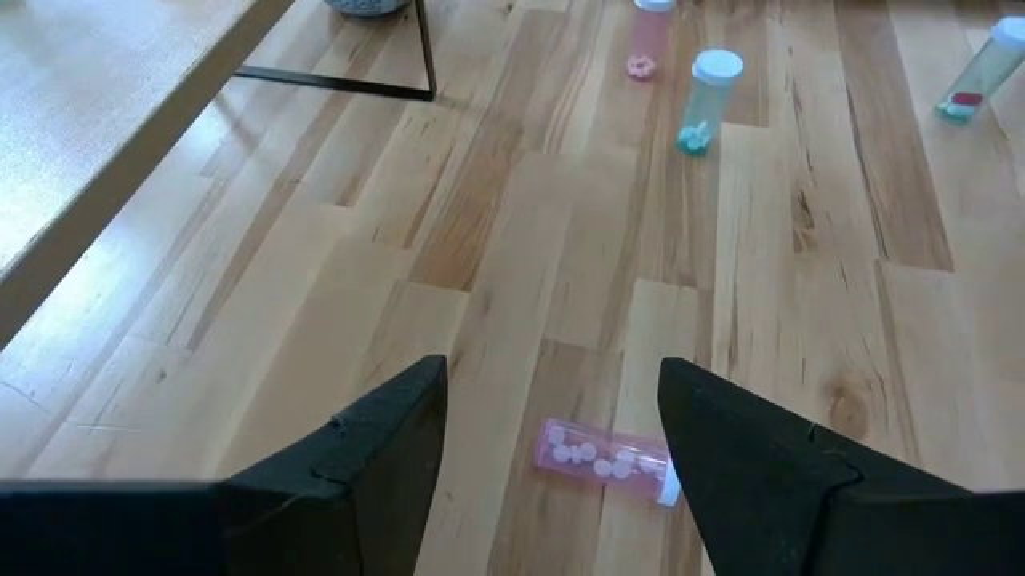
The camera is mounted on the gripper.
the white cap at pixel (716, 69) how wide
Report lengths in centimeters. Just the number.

2.6

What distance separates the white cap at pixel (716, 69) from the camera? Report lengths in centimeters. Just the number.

29.8

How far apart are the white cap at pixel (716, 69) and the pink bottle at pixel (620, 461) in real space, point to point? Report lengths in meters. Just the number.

0.226

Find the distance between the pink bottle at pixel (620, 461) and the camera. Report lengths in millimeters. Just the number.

237

